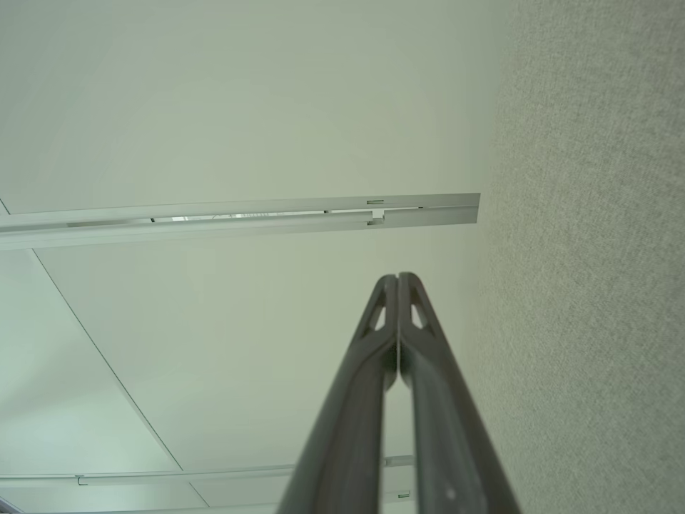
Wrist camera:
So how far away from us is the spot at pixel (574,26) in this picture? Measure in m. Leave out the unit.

0.183

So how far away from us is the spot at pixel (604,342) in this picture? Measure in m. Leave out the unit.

0.170

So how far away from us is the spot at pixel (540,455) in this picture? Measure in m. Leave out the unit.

0.254

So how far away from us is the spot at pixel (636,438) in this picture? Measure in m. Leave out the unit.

0.150

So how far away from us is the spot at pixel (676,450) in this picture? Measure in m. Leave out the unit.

0.127

